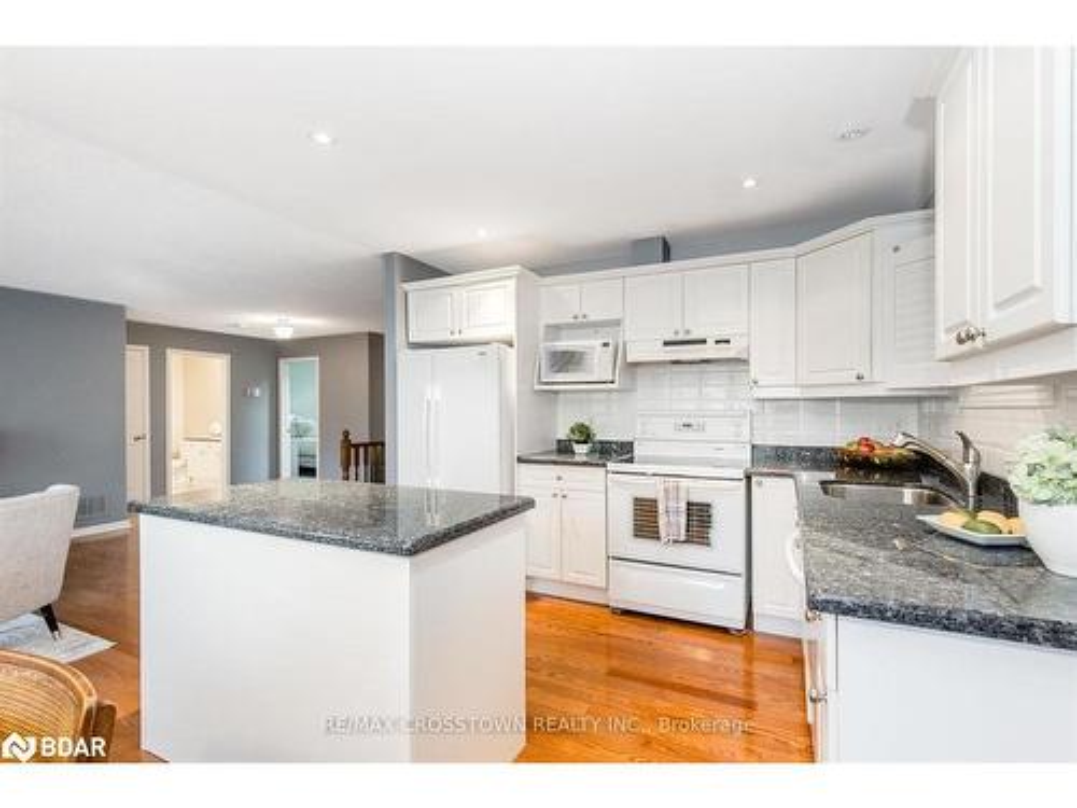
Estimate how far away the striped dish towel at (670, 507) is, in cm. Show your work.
Edges: (672, 478), (672, 544)
True size ~ 36.4 cm
Apparent size = 544 - 478 = 66 px
Focal length ~ 520 px
Distance = focal length * true size / apparent size = 520 * 36.4 / 66 = 286.8 cm
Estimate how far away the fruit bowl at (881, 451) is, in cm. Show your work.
Edges: (836, 455), (915, 457)
True size ~ 39.7 cm
Apparent size = sqrt((915 - 836)**2 + (457 - 455)**2) = 79 px
Distance = focal length * true size / apparent size = 520 * 39.7 / 79 = 261.3 cm
